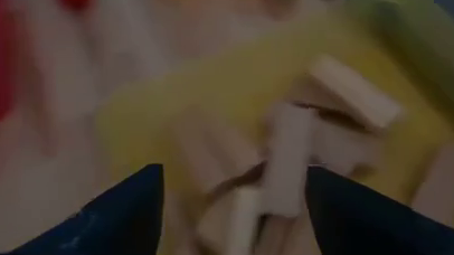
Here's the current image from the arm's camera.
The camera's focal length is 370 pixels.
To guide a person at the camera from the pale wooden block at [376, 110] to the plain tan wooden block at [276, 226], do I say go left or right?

left

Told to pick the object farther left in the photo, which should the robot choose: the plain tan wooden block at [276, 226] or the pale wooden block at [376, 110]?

the plain tan wooden block

